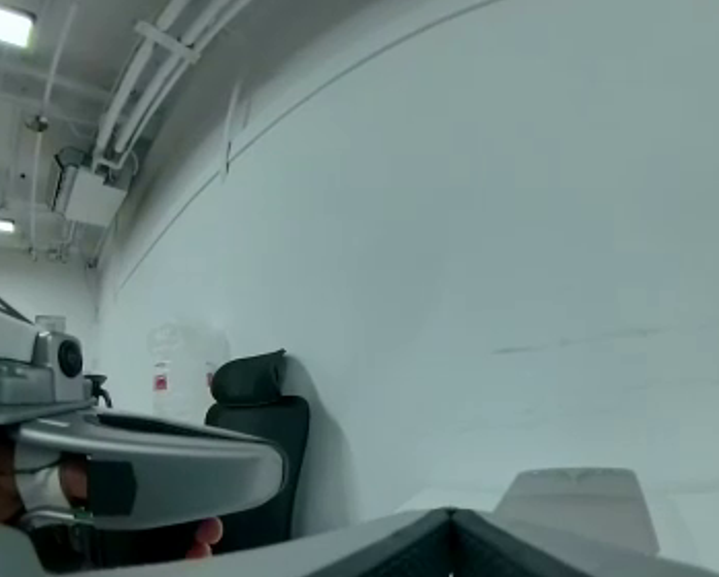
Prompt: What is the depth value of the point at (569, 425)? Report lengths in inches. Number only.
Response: 18.4

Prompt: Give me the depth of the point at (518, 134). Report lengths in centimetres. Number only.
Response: 65.6

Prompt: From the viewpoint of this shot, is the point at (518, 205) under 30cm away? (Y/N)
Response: N

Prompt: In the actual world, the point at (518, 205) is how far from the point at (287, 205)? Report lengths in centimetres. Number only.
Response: 81.0

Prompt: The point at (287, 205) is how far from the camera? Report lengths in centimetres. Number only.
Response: 116.3

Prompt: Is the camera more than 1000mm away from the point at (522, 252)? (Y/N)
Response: N

